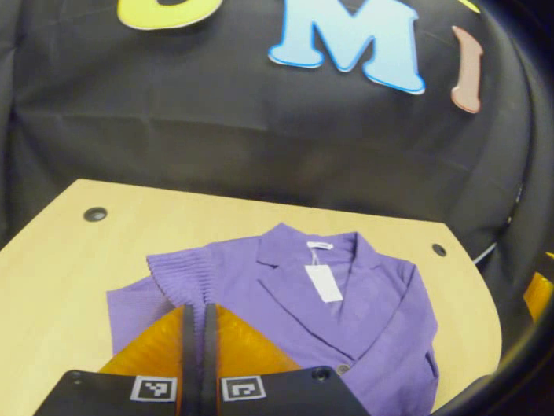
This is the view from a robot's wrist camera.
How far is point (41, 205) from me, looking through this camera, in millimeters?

743 mm

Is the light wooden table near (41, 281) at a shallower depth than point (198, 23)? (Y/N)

Y

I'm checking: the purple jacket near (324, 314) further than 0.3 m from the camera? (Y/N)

Y

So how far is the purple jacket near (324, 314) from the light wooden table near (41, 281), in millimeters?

501 mm

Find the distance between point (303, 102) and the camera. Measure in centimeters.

54.1 cm

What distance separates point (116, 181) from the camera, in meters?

0.676 m

